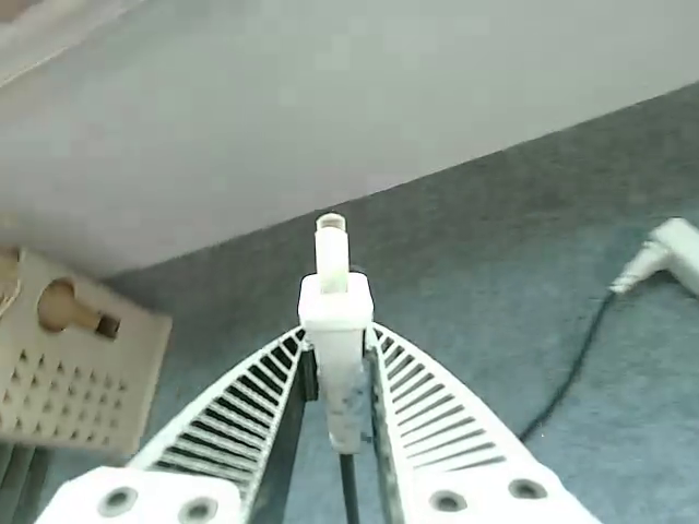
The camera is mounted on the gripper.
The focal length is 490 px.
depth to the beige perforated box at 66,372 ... 38.6 cm.
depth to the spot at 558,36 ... 33.6 cm.
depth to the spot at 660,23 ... 33.3 cm.
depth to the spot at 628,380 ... 30.1 cm.
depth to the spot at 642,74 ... 36.7 cm.
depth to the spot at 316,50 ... 33.1 cm.
